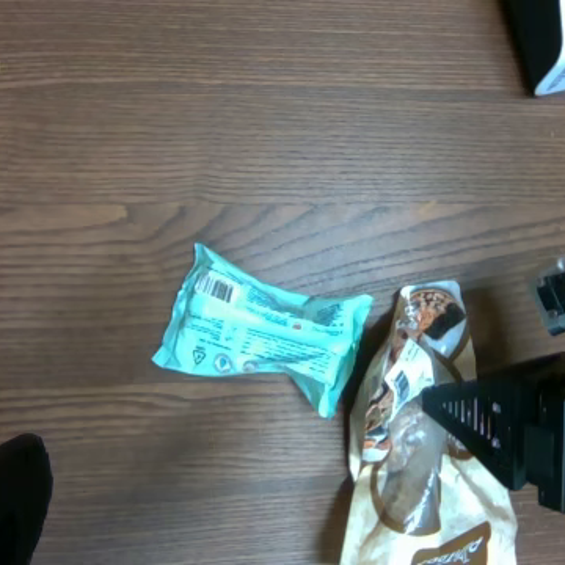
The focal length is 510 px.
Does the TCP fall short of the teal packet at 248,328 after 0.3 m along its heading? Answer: No.
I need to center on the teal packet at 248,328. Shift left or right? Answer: Left.
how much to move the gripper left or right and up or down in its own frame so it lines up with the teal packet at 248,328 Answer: 0.040 m to the left; 0.098 m down.
